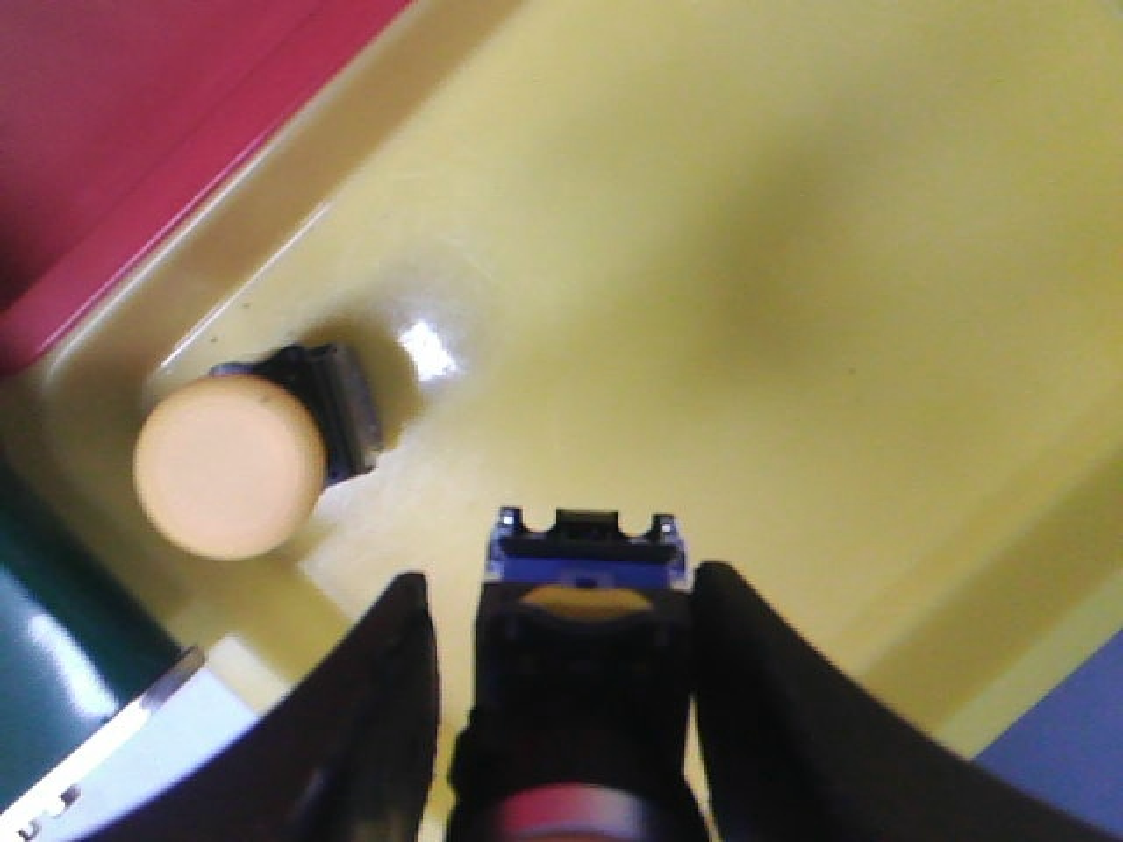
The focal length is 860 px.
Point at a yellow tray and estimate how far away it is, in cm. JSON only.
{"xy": [755, 271], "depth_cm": 25.5}
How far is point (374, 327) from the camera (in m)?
0.26
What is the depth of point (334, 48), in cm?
21.8
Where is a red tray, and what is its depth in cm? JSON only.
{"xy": [134, 100], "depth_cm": 24.7}
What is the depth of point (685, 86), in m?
0.25
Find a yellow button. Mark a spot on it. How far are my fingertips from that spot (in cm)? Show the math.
Where the fingertips would meet: pixel (577, 637), depth ≈ 11.7 cm
Yellow button: pixel (228, 460), depth ≈ 18.1 cm
Forward = object depth - fingertip depth = 18.1 - 11.7 = 6.4 cm
Right of the fingertips ≈ -7.1 cm
Down from the fingertips ≈ -1.9 cm
Total distance = √(forward² + right² + down²) = √(6.4² + (-7.1)² + (-1.9)²) = 9.7 cm
